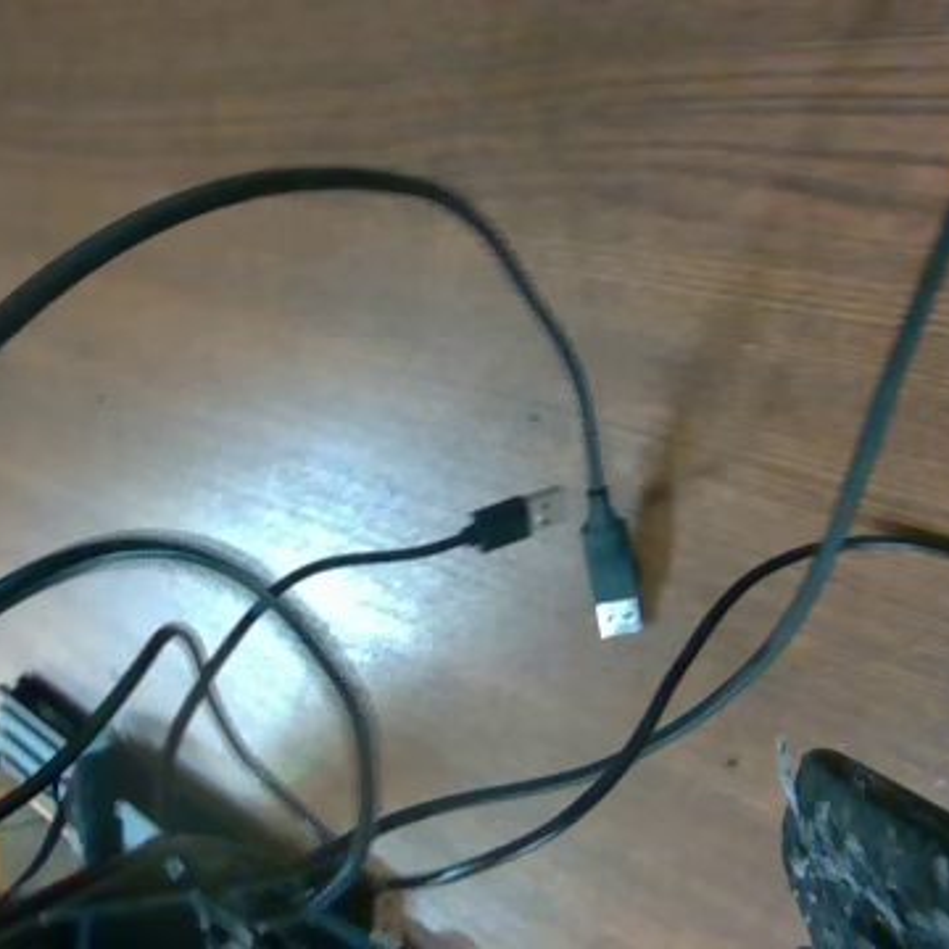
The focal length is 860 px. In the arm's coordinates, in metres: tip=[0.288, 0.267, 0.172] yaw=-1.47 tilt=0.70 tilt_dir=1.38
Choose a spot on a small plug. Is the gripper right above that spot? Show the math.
Small plug: pixel (610, 554)
Spot straight below the gripper: (807, 479)
Error right in the picture ≈ -0.054 m
Error up in the picture ≈ -0.033 m
Picture right, in the arm's axes = (cos(yaw), sin(yaw)) = (cos(-1.47), sin(-1.47)) = (0.101, -0.995)
Picture up, in the arm's axes = (-sin(yaw), cos(yaw)) = (0.995, 0.101)
Move = error right × picture right + error up × picture up = -0.054 × (0.101, -0.995) + (-0.033) × (0.995, 0.101) = (-0.038, 0.050) m
New position = tip + move = (0.288, 0.267) + (-0.038, 0.050) = (0.250, 0.317) m
Length of the move = √((-0.038)² + 0.050²) = 0.063 m
Lined up (within 0.02 m)? 0.063 ≥ 0.02, so no
